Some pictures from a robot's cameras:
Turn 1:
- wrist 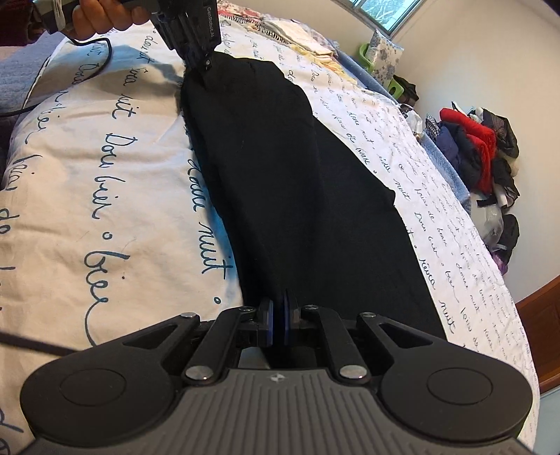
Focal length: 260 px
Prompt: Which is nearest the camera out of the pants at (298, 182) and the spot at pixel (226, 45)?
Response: the pants at (298, 182)

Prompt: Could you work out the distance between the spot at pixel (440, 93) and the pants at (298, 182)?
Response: approximately 2810mm

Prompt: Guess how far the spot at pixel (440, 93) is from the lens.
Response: approximately 2028mm

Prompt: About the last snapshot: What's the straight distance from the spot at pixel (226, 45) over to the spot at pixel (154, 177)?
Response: approximately 370mm

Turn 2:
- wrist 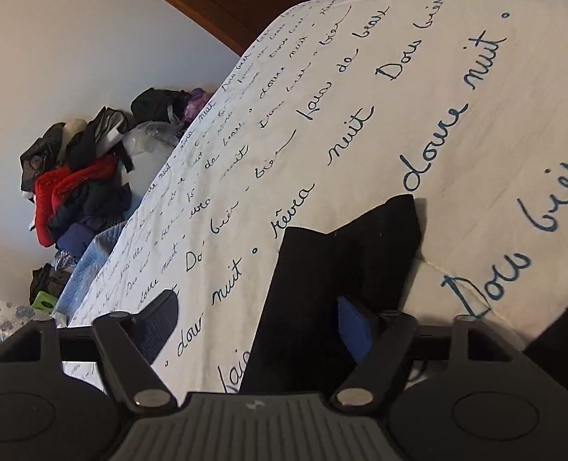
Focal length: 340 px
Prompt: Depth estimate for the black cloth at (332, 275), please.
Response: approximately 124mm

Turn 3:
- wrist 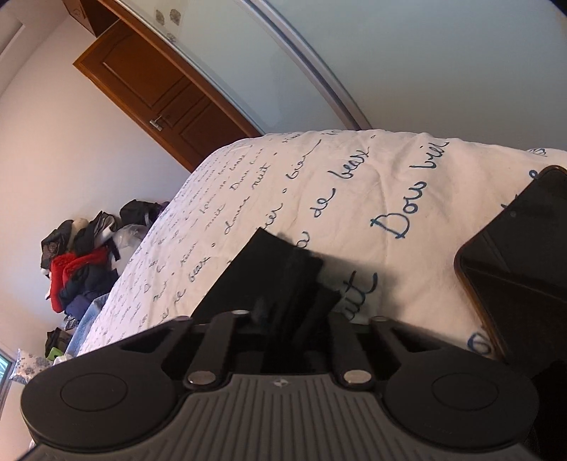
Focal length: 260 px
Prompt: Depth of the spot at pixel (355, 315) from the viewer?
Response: approximately 114mm

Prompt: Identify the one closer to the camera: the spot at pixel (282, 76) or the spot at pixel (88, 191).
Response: the spot at pixel (282, 76)

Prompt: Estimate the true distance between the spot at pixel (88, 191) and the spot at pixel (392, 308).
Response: approximately 2543mm

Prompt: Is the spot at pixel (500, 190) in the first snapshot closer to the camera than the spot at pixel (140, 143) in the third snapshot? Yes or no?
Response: yes

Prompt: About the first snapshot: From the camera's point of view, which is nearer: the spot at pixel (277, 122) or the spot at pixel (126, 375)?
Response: the spot at pixel (126, 375)

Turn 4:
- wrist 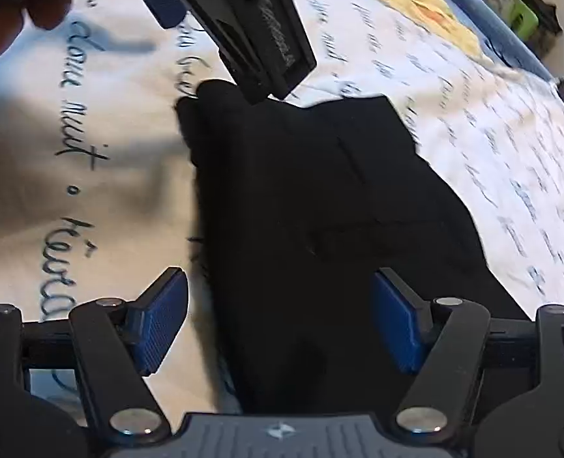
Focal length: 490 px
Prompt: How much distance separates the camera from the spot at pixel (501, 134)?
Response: approximately 531mm

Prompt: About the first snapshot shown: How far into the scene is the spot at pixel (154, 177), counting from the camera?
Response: approximately 166mm

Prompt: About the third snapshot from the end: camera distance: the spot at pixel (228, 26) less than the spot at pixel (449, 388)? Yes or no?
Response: no

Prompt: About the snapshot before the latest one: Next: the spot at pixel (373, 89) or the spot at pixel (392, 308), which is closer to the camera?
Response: the spot at pixel (392, 308)

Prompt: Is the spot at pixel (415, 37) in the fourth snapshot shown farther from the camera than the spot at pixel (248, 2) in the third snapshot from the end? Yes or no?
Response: no

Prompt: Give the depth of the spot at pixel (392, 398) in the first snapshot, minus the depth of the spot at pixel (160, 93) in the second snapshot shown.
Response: -1844mm

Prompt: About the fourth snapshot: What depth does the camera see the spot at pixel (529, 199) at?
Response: approximately 457mm

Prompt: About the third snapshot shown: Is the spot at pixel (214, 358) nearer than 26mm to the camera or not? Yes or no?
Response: no

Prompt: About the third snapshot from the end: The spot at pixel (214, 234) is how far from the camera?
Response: approximately 282mm

